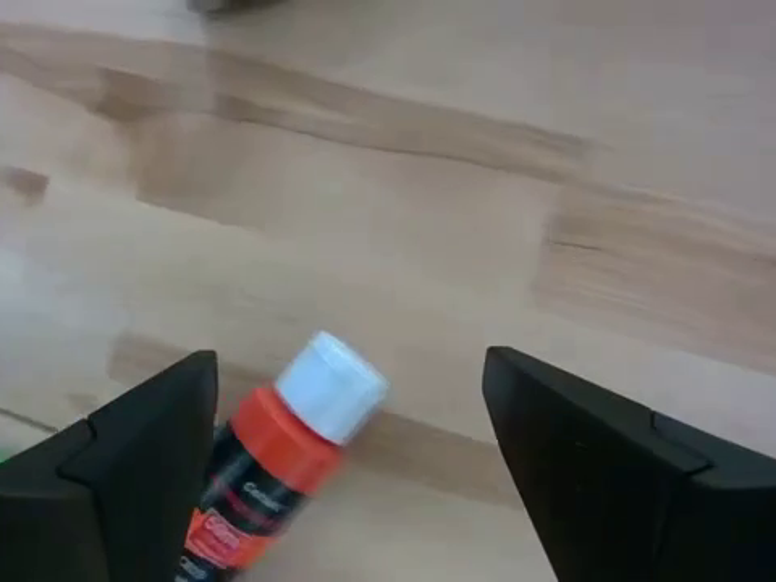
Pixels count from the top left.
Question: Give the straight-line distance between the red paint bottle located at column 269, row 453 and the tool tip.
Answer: 5.2 cm

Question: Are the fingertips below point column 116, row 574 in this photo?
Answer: no

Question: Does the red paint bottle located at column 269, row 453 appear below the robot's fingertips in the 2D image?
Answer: yes

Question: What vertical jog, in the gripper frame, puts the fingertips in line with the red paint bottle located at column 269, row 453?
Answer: down by 3.9 cm

